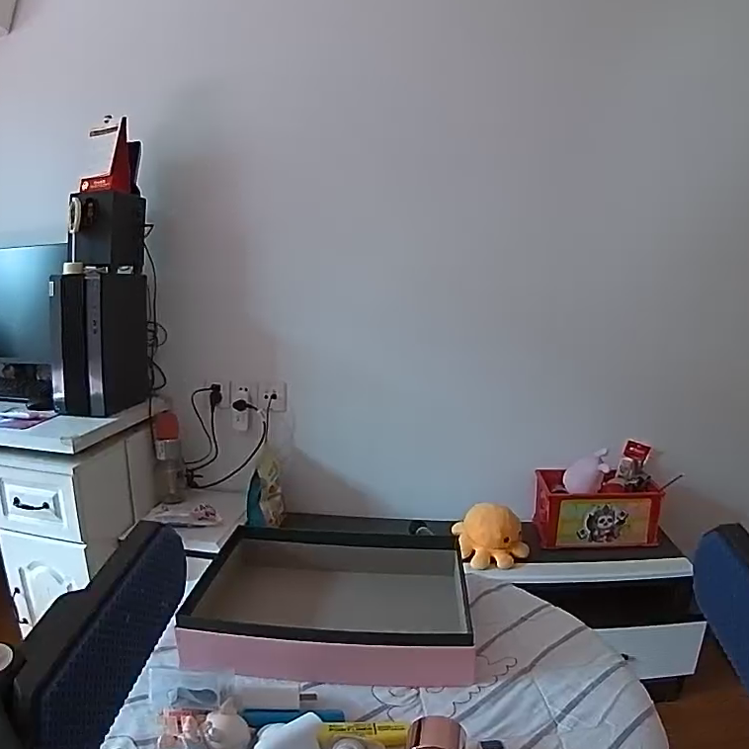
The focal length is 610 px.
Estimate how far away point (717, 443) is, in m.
1.74
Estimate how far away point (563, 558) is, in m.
1.48
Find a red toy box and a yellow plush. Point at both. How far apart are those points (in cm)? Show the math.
Red toy box: at (596, 516), depth ≈ 153.0 cm
Yellow plush: at (492, 531), depth ≈ 144.9 cm
Difference across the image ≈ 28.4 cm
Depth difference = 153.0 − 144.9 = 8.1 cm
Straight-line distance = √(difference across the image² + depth difference²) = √(28.4² + 8.1²) = 29.5 cm
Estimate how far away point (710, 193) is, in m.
1.68
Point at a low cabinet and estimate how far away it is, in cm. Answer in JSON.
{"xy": [606, 570], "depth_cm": 140.6}
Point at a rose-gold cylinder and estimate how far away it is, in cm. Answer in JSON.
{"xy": [435, 745], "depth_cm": 38.0}
